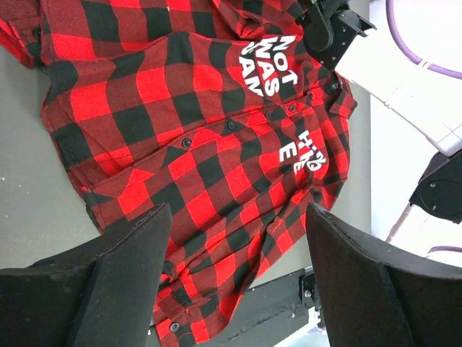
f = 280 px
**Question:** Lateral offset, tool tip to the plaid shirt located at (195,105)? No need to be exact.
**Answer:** Left 6 cm.

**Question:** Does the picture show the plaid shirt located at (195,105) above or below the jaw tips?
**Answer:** Above.

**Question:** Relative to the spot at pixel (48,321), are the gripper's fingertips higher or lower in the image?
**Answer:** Higher.

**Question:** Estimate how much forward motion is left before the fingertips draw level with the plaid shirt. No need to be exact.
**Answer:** 24 cm.

